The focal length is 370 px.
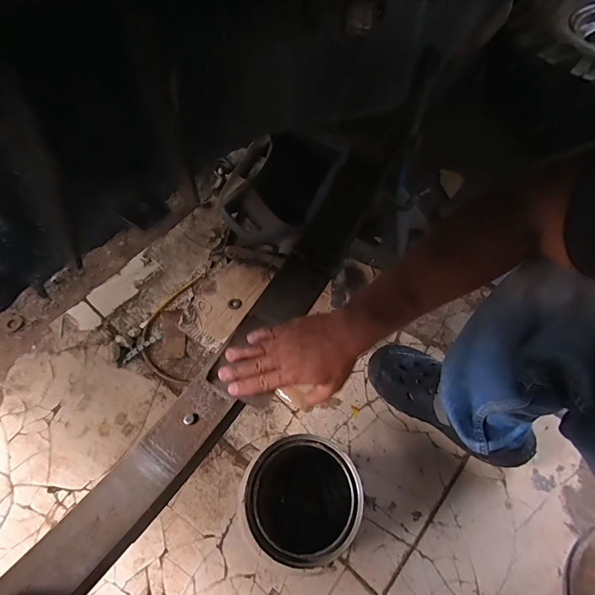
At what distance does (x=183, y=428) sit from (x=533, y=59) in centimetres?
107.0

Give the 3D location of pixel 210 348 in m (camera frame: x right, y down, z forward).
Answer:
(-0.179, 0.105, 0.760)

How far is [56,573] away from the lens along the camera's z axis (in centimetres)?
33.9

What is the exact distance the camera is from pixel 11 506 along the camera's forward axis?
64.1cm

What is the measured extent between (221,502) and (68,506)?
0.864ft

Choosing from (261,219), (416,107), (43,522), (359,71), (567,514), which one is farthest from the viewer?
(261,219)

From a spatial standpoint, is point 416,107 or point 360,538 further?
point 360,538

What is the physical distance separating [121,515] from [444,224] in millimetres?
845

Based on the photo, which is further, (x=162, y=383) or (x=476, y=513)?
(x=162, y=383)

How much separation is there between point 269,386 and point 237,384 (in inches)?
1.56

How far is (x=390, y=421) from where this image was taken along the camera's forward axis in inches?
26.17

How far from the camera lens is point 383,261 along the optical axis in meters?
0.854

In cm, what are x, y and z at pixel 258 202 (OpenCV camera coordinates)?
(-9.2, -22.4, 86.4)

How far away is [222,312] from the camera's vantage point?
0.796 metres

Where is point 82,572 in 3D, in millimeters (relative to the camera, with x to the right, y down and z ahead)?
(-200, 256, 343)

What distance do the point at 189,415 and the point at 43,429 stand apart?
456mm

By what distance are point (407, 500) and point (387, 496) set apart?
1.30 inches

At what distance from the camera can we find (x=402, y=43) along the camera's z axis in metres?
0.400

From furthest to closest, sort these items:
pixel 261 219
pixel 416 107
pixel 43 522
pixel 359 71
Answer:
pixel 261 219 > pixel 43 522 > pixel 416 107 > pixel 359 71

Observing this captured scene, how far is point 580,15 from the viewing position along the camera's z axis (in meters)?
1.031

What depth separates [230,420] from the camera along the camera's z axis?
1.468 ft

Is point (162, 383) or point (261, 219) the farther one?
point (261, 219)

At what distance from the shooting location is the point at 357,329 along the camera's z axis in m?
0.392
